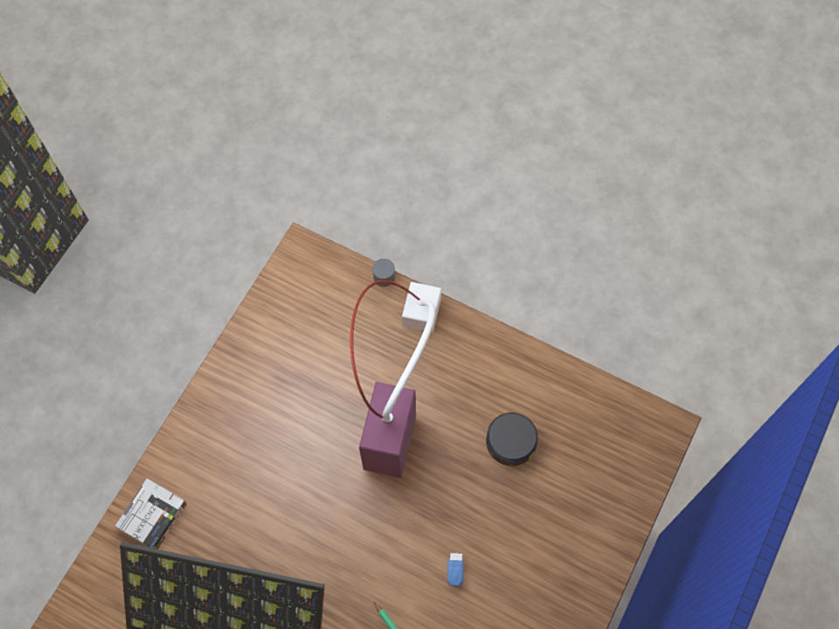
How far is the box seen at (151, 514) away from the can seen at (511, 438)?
2.0 feet.

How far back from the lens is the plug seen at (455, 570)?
5.7 feet.

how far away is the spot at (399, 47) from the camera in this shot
10.3 feet.

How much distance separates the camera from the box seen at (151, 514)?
5.8 feet.

